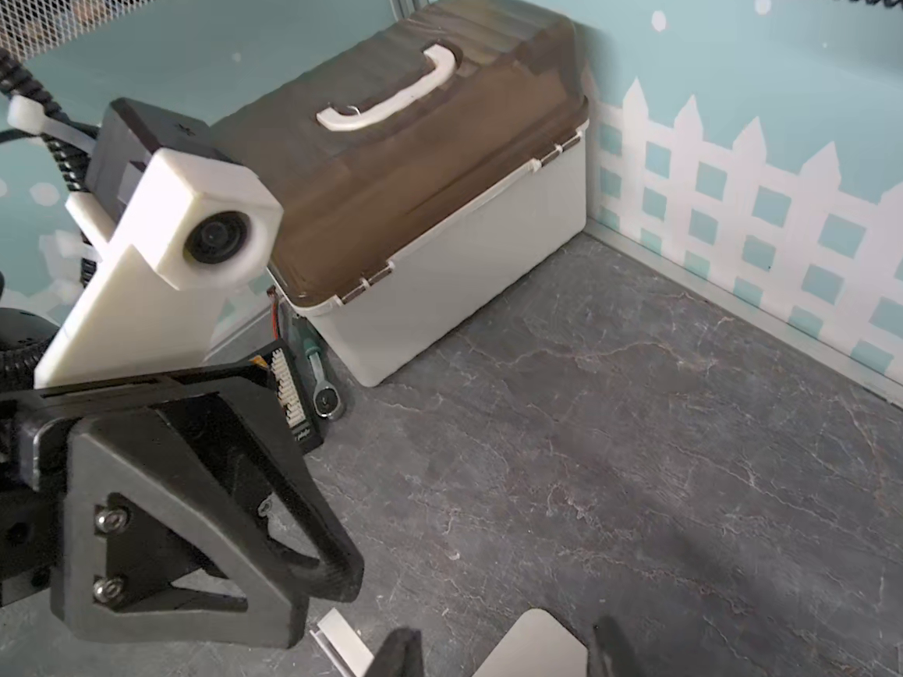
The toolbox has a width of 31.8 centimeters.
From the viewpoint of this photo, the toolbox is 42.6 centimeters away.
